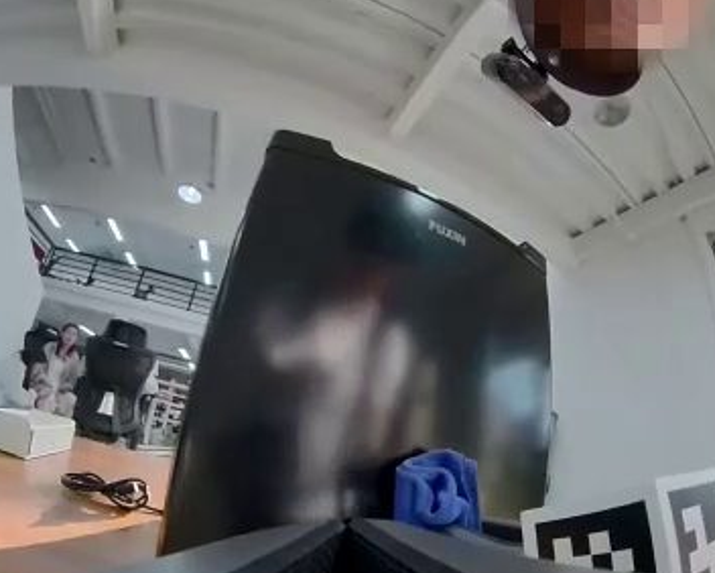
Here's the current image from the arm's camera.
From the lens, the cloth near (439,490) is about 0.6 feet away.
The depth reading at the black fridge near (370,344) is 0.9 feet.
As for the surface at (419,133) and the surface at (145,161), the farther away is the surface at (145,161).
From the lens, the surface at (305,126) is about 6.2 feet away.
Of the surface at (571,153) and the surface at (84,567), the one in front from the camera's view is the surface at (84,567).
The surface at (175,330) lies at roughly 15.6 feet from the camera.
